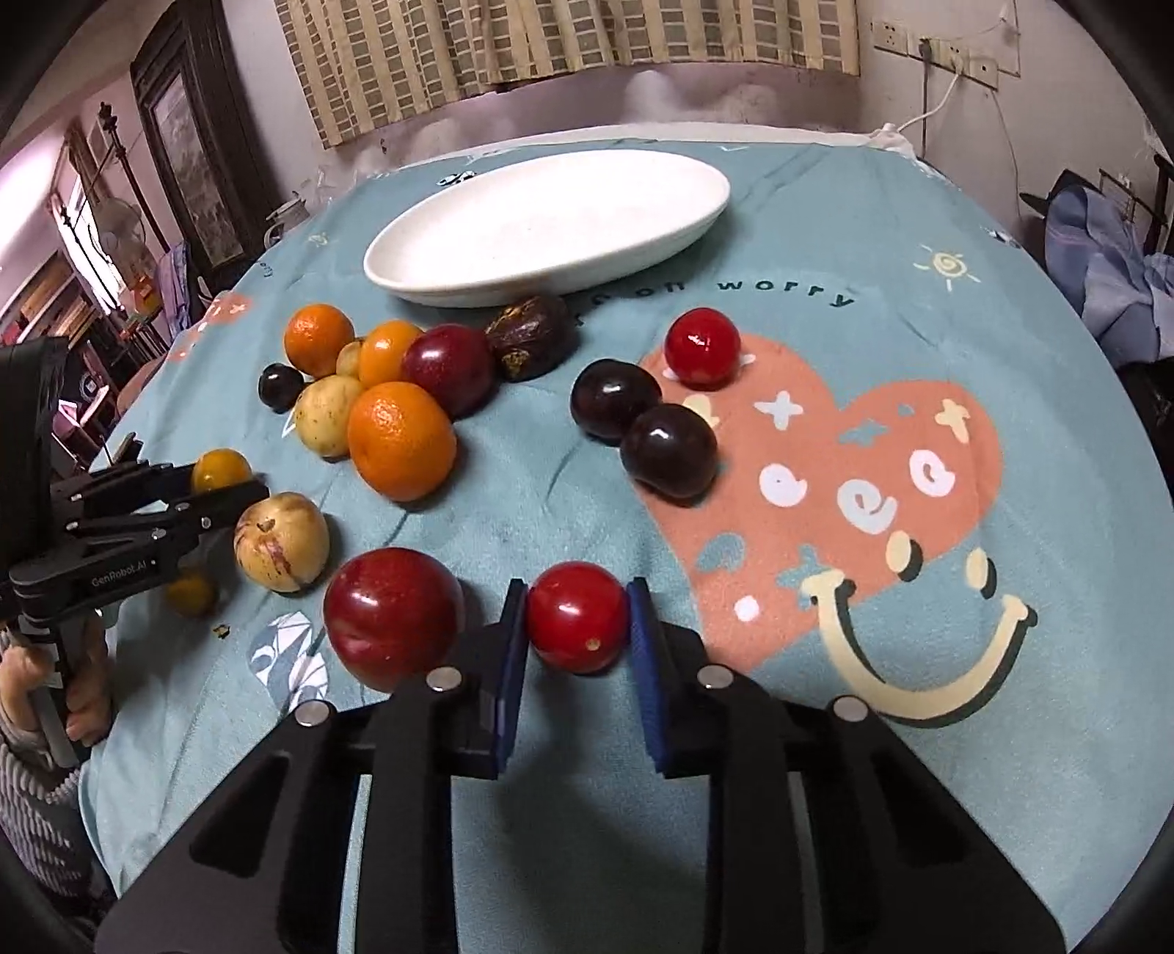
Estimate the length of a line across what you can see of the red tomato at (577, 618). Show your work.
Actual span ≈ 2.9 cm
Edge pixels: (577, 561), (577, 673)
Span in pixels = 673 − 561 = 112 px
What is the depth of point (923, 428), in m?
0.13
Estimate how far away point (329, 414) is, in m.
0.17
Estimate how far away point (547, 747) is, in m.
0.10
